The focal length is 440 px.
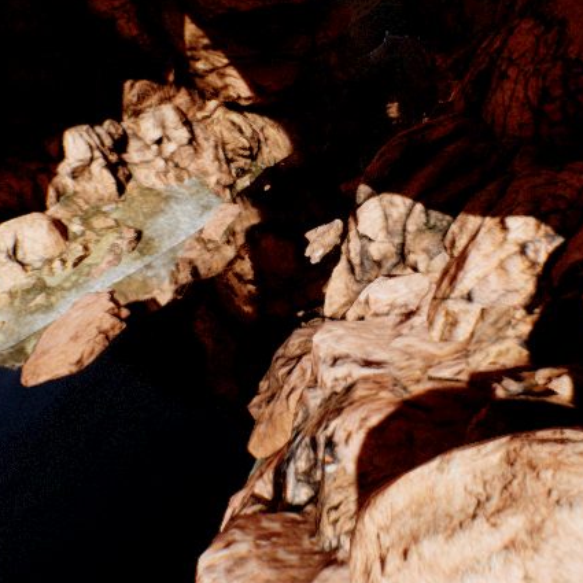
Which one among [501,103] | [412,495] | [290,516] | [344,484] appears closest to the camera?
[412,495]

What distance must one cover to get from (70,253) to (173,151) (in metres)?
8.34

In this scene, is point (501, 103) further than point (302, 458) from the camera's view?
Yes

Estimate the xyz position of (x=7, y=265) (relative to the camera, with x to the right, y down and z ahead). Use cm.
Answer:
(-1432, -157, 2410)

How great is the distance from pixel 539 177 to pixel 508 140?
1.75 m

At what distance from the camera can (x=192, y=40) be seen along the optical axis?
2607 centimetres

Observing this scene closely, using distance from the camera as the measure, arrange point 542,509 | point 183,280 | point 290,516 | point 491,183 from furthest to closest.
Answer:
point 183,280, point 491,183, point 290,516, point 542,509

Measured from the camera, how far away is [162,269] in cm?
2357

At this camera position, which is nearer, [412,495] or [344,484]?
[412,495]

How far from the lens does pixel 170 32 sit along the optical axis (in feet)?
85.8

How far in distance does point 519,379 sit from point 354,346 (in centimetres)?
358

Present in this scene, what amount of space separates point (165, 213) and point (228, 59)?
421 inches

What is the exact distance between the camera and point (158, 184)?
27.6 m

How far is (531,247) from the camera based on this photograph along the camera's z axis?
7.89 meters

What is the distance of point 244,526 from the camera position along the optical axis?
6976mm

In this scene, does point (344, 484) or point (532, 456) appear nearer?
point (532, 456)

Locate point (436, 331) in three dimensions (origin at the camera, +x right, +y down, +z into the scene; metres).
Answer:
(2.89, 0.74, 8.56)

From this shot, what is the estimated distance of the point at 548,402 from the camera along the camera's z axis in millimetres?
5362

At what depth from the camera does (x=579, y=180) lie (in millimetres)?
7492

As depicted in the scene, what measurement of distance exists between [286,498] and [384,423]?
2.35 metres

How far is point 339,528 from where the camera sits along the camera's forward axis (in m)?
6.08

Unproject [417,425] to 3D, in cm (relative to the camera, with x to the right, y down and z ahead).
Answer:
(187, 192, 657)

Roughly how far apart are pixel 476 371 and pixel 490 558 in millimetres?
4851
